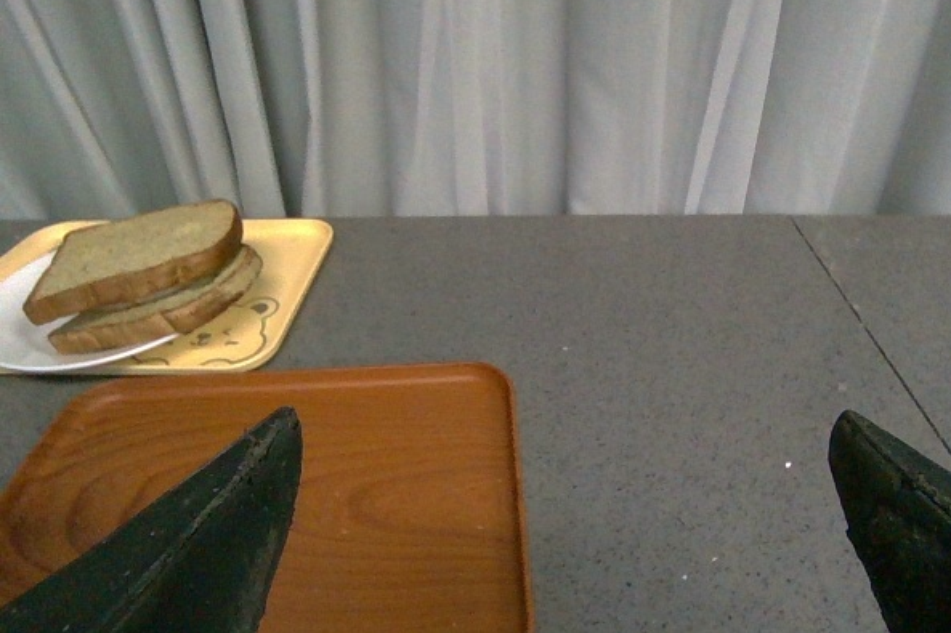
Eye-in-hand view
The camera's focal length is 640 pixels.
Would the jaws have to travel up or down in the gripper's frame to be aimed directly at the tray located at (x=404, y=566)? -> down
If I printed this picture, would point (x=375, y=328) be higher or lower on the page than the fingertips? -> higher
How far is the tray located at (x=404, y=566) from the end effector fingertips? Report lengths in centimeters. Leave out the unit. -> 28.2
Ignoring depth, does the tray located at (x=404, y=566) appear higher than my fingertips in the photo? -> no
